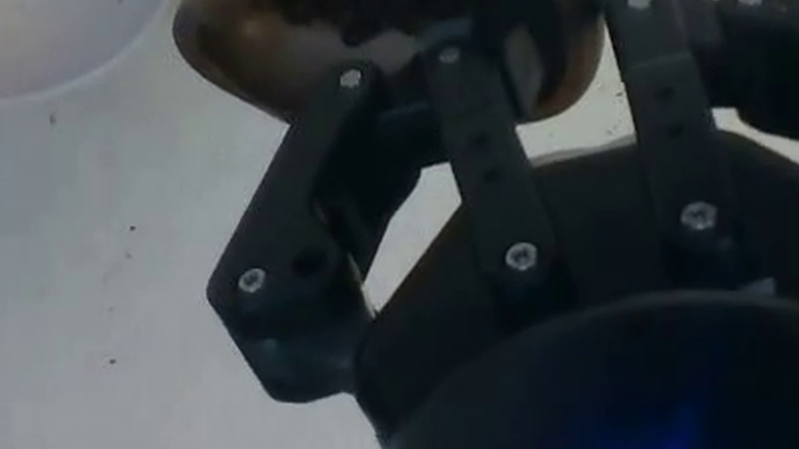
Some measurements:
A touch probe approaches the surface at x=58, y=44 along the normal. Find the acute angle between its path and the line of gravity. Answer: 77°
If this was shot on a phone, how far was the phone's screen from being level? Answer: 46°
